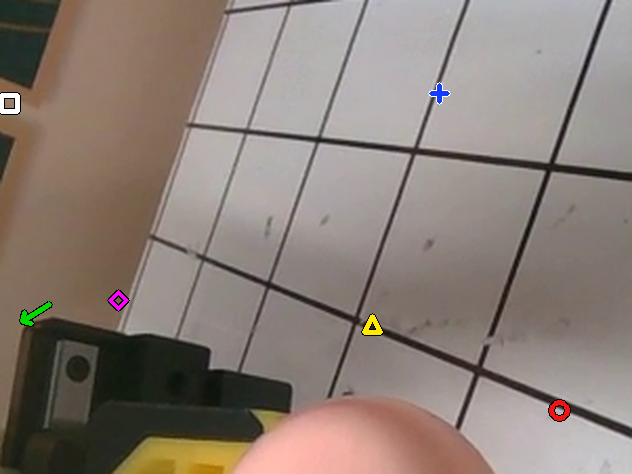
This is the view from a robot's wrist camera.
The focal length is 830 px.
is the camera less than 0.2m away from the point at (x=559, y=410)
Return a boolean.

false

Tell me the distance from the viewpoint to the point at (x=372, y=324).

0.452m

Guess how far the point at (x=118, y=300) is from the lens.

0.738m

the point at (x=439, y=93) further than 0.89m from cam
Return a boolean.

false

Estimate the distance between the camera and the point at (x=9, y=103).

0.718m

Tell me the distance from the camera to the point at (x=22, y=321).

0.743m

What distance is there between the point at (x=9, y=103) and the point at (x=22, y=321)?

0.188m

